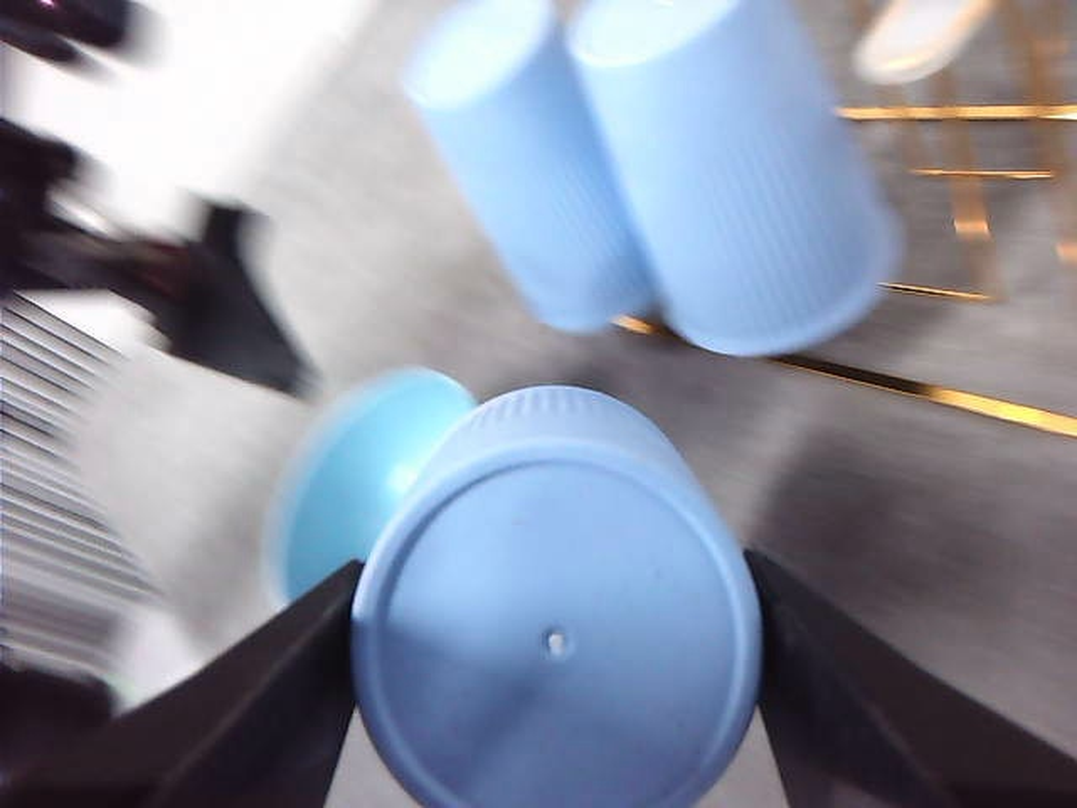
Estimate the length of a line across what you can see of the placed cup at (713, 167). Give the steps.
Physical span ~ 6.6 cm
Edge pixels: (626, 198), (842, 122)
Apparent span = sqrt((842 - 626)**2 + (198 - 122)**2) = 229 px
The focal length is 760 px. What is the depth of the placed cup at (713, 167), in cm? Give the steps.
Depth = focal length * physical span / apparent span = 760 * 6.6 / 229 = 21.9 cm
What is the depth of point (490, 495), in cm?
9.9
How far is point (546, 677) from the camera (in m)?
0.100
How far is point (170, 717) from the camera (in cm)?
7.8
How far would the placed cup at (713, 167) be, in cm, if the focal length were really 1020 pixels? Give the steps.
Depth = focal length * physical span / apparent span = 1020 * 6.6 / 229 = 29.4 cm
